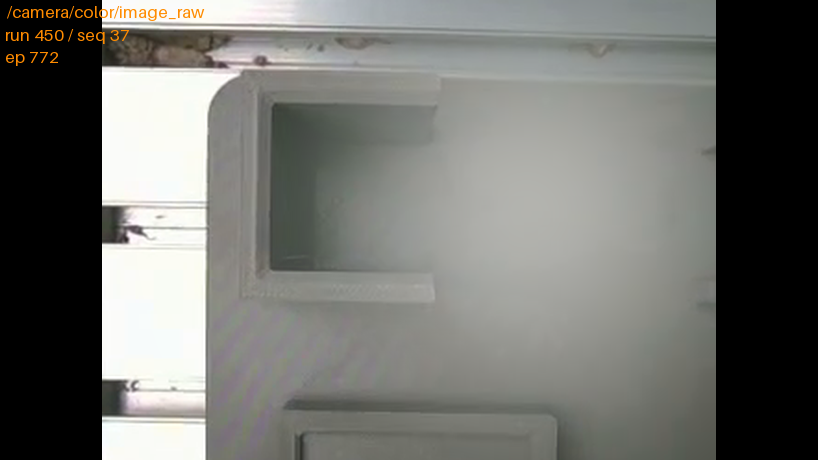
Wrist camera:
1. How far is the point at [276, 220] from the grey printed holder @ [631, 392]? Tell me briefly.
0.088 metres
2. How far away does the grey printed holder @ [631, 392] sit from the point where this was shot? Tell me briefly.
Estimated at 0.161 metres.
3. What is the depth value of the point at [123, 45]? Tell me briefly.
The camera is 0.171 metres from the point at [123, 45].
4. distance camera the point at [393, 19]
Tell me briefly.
0.172 metres, roughly.
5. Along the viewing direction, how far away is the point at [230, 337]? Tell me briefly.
It's 0.158 metres away.
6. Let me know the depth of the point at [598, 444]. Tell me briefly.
0.160 metres.
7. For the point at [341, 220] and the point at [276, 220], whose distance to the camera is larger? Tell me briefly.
The point at [341, 220] is deeper.
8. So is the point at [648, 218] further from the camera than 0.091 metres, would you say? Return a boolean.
true
